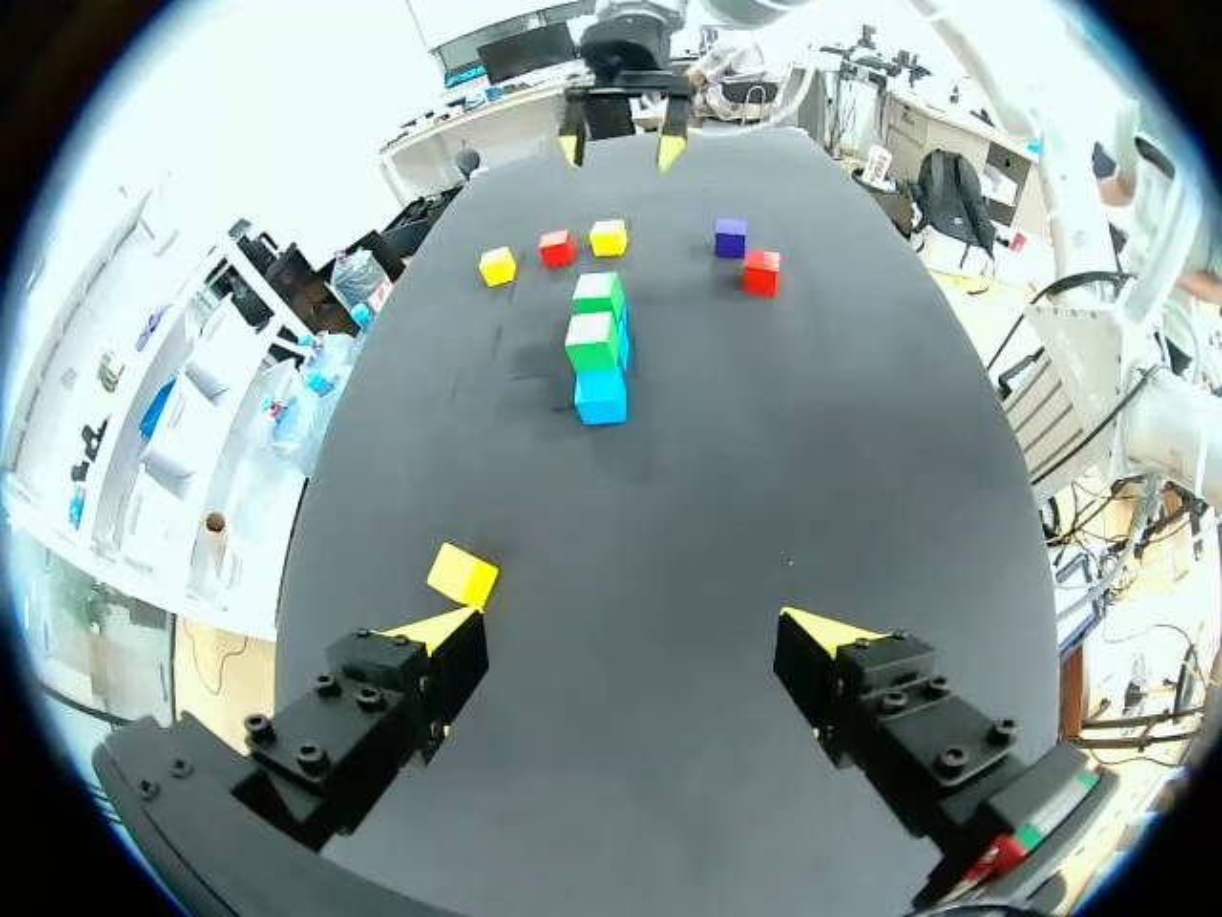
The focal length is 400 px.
Operator: Set the gripper width for the straddled blue cube at [600, 392]: how wide is it (cm)?
Robot: 3.5 centimeters
Operator: Set the gripper width for the green cube at [592, 342]: how wide is it (cm)?
Robot: 3.4 centimeters
